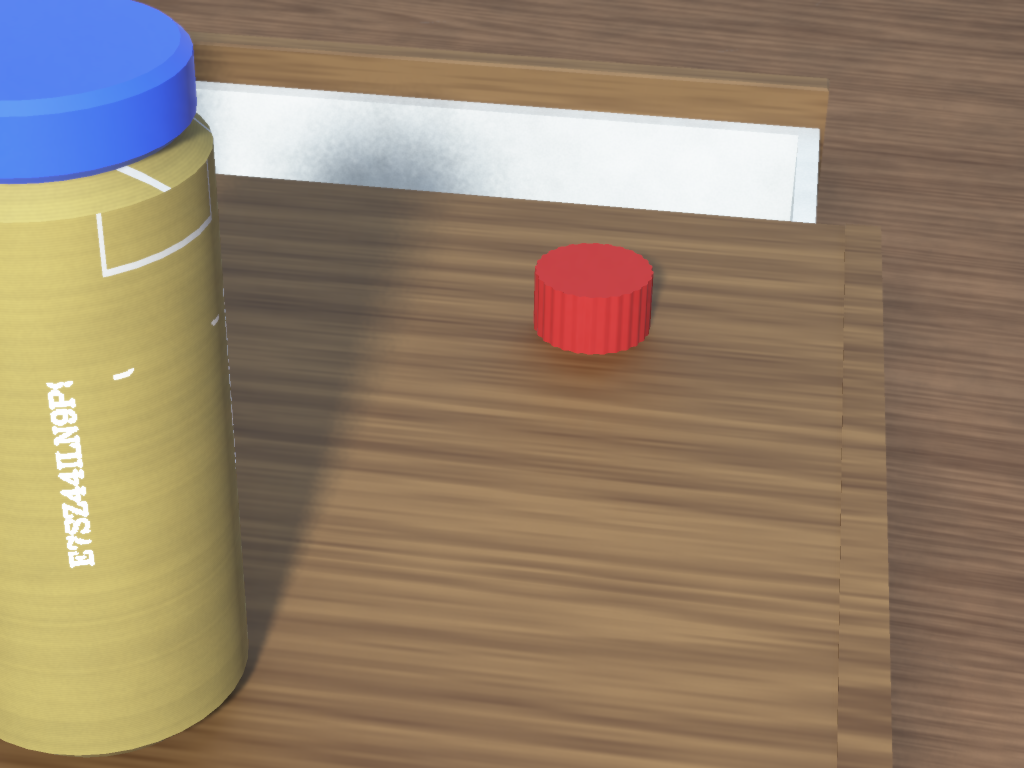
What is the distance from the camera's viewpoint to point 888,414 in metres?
1.32

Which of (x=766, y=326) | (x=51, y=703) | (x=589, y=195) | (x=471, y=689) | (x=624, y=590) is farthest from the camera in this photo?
(x=589, y=195)

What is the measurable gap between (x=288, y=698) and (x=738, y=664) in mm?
98

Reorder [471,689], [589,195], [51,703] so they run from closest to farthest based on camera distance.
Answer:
1. [51,703]
2. [471,689]
3. [589,195]

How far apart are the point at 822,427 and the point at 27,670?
223mm

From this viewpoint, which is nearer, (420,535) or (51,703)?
(51,703)

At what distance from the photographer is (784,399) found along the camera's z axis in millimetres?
512

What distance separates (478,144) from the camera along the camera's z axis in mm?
759

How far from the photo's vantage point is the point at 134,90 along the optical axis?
0.32 m

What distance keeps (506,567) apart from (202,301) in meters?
0.12

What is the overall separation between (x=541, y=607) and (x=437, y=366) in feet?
0.36

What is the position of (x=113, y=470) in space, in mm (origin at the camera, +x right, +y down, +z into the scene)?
(-73, 16, 348)

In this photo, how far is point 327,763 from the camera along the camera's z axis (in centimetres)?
38.8

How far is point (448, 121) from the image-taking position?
756 mm

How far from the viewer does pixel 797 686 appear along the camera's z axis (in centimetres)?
41.1

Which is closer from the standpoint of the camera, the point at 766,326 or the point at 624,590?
the point at 624,590

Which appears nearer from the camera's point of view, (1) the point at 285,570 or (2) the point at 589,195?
(1) the point at 285,570

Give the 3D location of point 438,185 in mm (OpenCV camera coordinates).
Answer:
(-30, -80, 771)

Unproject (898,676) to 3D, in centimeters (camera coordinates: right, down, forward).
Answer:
(21.8, 16.5, 107.9)

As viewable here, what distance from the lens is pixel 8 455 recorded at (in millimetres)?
343

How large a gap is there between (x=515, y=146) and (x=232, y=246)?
0.20 meters

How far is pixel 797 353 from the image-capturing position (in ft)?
1.75

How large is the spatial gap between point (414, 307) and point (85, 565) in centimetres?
21.0
